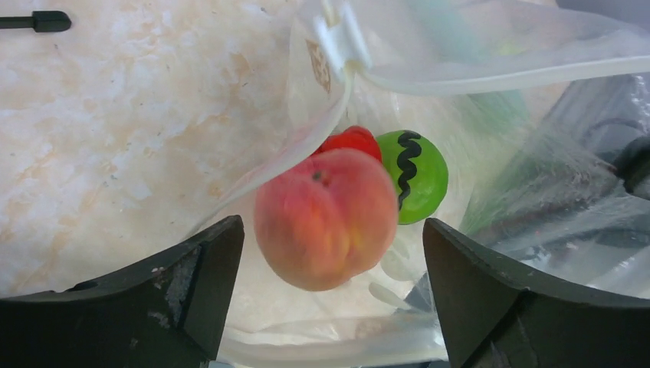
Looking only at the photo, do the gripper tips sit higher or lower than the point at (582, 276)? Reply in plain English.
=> The gripper tips are higher in the photo.
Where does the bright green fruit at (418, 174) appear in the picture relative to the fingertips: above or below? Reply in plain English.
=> The bright green fruit at (418, 174) appears above the fingertips in the picture.
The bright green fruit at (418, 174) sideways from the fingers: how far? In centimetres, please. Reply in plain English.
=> About 6.8 centimeters to the right.
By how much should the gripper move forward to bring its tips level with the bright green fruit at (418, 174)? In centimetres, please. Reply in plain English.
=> Still 9.0 centimeters.
